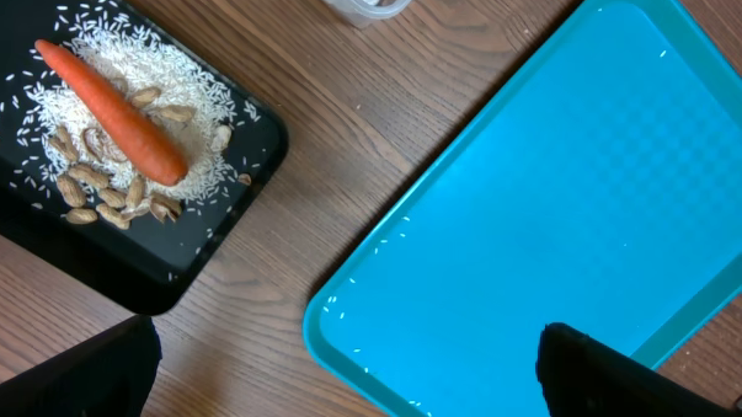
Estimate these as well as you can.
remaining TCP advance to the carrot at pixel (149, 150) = 19.2 cm.
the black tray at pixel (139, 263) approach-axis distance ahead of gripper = 19.9 cm.
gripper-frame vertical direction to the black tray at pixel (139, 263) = Down.
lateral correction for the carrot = 13.9 cm left.
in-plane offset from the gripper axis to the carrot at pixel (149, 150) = 13.9 cm left, then 2.1 cm down.
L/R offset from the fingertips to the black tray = 17.3 cm left.
